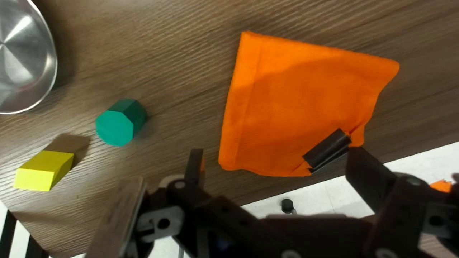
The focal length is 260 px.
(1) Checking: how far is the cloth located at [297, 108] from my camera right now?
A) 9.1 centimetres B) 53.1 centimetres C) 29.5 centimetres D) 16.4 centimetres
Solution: C
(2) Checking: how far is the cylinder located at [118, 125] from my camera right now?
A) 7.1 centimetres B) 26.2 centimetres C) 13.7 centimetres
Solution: B
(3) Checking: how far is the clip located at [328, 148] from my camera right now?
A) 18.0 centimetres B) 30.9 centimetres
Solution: B
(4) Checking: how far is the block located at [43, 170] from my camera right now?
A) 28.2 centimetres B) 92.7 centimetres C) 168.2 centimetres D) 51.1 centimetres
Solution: A
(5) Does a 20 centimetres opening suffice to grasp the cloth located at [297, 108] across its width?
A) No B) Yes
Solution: B
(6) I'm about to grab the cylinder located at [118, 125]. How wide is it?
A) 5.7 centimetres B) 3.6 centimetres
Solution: B
